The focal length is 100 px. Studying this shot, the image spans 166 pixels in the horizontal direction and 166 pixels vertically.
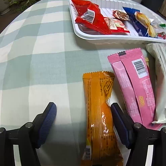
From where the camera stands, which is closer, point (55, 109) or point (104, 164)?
point (104, 164)

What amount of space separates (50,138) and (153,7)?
268.7 centimetres

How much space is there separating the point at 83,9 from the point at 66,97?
0.632 feet

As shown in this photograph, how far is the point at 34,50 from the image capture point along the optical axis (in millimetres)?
182

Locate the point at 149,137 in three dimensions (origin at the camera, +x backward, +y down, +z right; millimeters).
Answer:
(-63, 45, 54)

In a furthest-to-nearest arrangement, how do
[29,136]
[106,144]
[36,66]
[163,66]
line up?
[36,66]
[163,66]
[106,144]
[29,136]

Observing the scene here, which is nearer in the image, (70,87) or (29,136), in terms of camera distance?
(29,136)

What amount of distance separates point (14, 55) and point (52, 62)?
9.2cm

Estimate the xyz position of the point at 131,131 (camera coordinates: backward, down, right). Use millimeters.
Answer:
(-70, 40, 39)

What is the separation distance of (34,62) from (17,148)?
0.148m

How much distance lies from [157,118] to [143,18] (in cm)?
25.0

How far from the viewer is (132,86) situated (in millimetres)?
120

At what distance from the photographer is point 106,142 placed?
0.095m

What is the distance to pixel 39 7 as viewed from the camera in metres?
0.285

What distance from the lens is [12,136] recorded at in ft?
0.204

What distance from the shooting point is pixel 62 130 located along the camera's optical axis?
0.126 meters

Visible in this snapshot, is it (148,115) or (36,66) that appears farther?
(36,66)

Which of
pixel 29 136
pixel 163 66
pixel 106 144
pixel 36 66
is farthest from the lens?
pixel 36 66

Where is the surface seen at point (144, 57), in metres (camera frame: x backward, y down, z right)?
(-0.189, -0.053, 0.133)

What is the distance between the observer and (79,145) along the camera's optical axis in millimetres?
118

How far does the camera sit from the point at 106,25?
194mm

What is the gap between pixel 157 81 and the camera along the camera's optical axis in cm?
13.2
